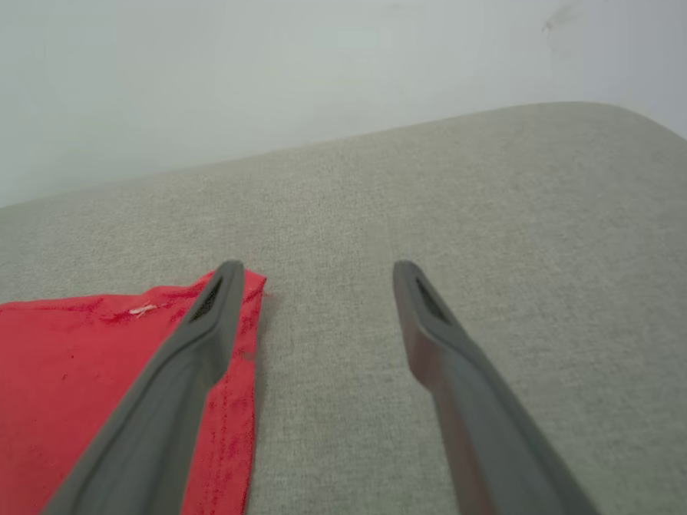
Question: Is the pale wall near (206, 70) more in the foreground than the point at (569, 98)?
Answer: Yes

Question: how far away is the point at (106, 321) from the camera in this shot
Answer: 21.7 centimeters

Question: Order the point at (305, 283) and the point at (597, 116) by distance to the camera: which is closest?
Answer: The point at (305, 283)

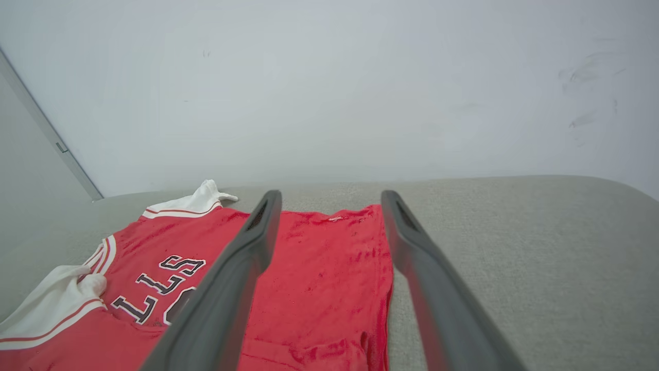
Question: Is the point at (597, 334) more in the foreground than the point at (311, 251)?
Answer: Yes

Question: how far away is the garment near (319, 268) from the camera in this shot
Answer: 27.3 centimeters

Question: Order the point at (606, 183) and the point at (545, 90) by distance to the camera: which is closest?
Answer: The point at (606, 183)

